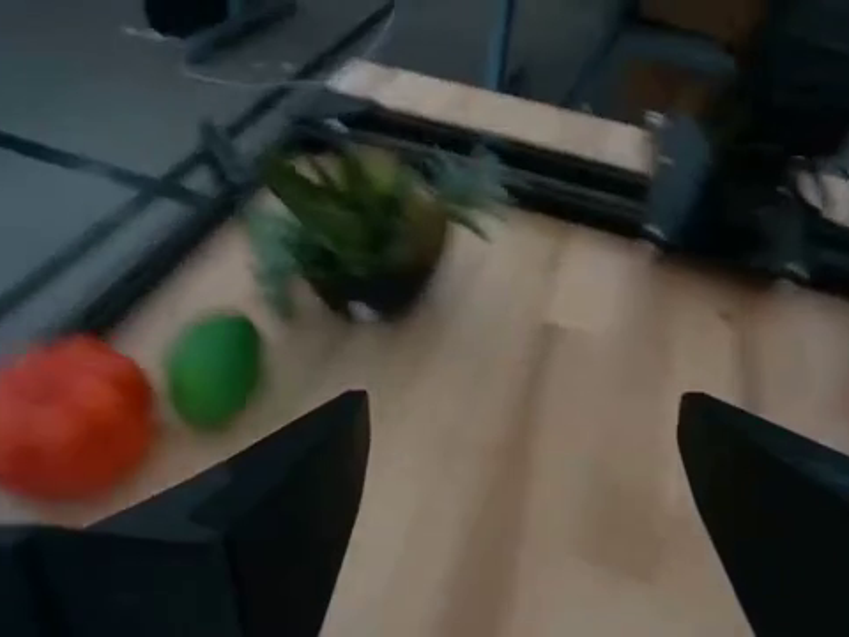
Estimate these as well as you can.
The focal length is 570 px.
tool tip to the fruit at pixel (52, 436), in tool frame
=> Left 0.200 metres, down 0.076 metres and forward 0.120 metres.
